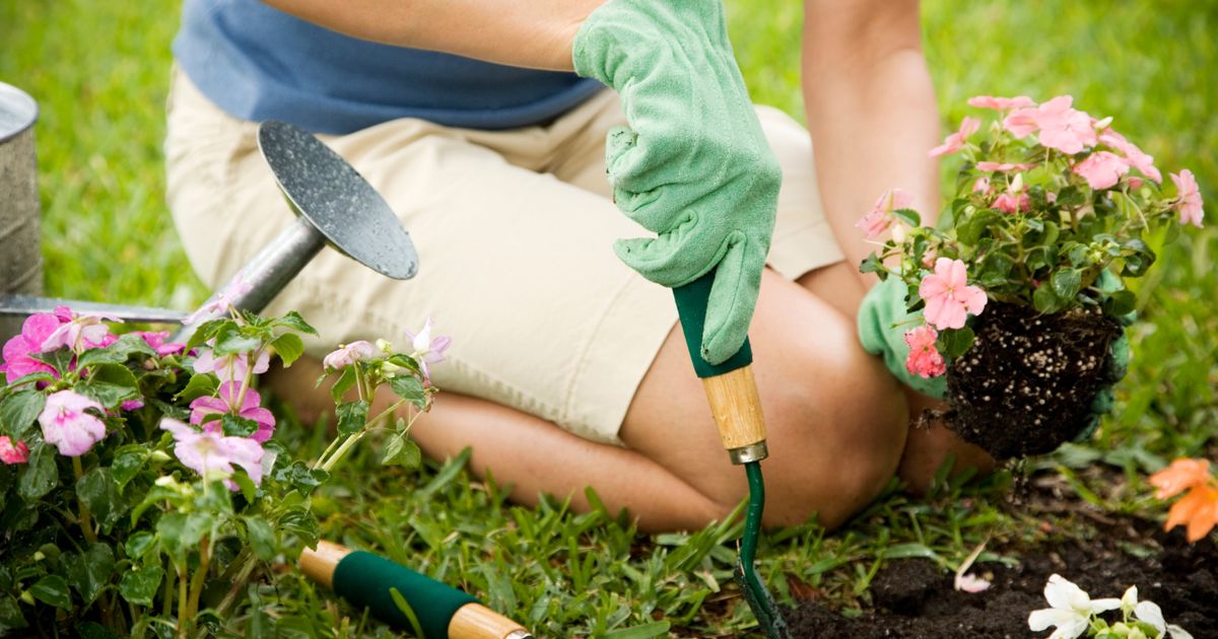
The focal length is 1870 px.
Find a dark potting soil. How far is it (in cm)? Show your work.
Pixel: (1028, 378)
Endpoints: (958, 432), (1107, 317)
Apparent span = √((1107 − 958)² + (432 − 317)²) = 188 px
Actual span ≈ 11.3 cm
Distance = focal length × actual span / apparent span = 1870 × 11.3 / 188 = 112.4 cm
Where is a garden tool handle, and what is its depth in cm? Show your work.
Pixel: (724, 378)
Endpoints: (687, 284), (755, 458)
Apparent span = √((755 − 687)² + (458 − 284)²) = 187 px
Actual span ≈ 10.5 cm
Distance = focal length × actual span / apparent span = 1870 × 10.5 / 187 = 105.0 cm
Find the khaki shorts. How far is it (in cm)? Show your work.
Pixel: (477, 251)
Endpoints: (171, 202), (833, 261)
Apparent span = √((833 − 171)² + (261 − 202)²) = 665 px
Actual span ≈ 45.4 cm
Distance = focal length × actual span / apparent span = 1870 × 45.4 / 665 = 127.7 cm
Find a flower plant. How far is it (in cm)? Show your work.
Pixel: (1025, 223)
Endpoints: (865, 272), (1187, 169)
Apparent span = √((1187 − 865)² + (272 − 169)²) = 338 px
Actual span ≈ 19.8 cm
Distance = focal length × actual span / apparent span = 1870 × 19.8 / 338 = 109.5 cm
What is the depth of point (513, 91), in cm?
134.8
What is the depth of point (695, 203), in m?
1.031
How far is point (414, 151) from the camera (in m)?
1.308
